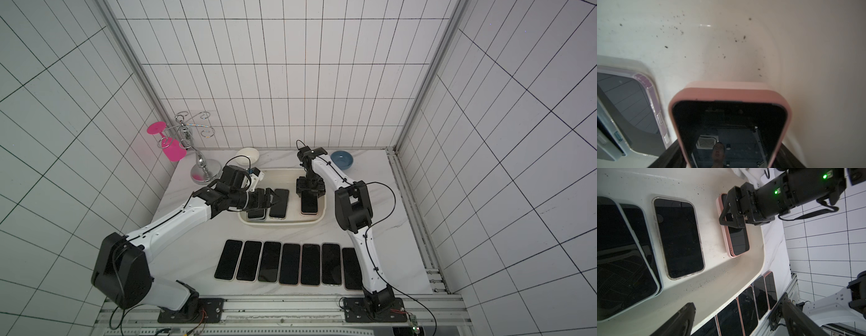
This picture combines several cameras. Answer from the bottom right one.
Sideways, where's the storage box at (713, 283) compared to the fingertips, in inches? 2.2 to the left
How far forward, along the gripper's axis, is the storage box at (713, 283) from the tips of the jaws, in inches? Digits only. 5.0
